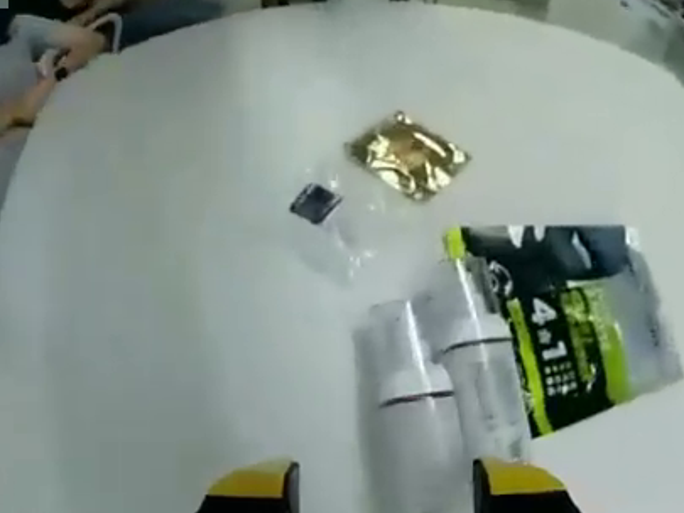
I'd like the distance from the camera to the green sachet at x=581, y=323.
16.5 centimeters.
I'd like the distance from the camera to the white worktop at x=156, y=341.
15.6 centimeters.
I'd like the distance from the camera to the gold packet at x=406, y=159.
21.7 centimeters.
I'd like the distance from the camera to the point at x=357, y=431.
14.0 centimeters.
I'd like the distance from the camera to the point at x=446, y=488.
10.5 centimeters.
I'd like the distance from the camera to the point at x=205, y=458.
13.1 centimeters.
